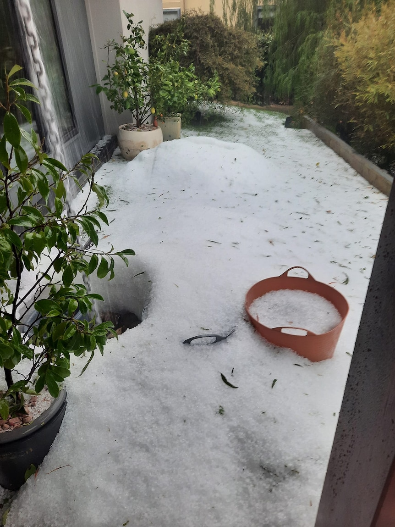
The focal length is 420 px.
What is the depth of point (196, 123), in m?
5.508
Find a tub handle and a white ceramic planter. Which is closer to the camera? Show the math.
Tub handle: at (293, 328), depth ≈ 173.2 cm
White ceramic planter: at (137, 141), depth ≈ 390.9 cm
Comparison: 173.2 < 390.9
Answer: tub handle
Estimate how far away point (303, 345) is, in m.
1.780
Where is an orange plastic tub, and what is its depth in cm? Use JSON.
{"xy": [307, 337], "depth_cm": 174.0}
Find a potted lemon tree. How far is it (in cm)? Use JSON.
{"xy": [130, 91], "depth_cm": 404.0}
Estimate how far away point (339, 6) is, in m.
4.331
